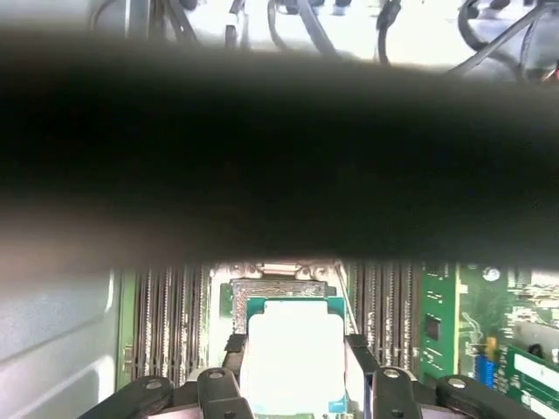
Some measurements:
true distance the point at (x=320, y=346) to the point at (x=401, y=330) (mm): 52
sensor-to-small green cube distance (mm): Can't see any small green cube.
cpu visible: Yes.
the point at (x=43, y=360) depth (mm): 138
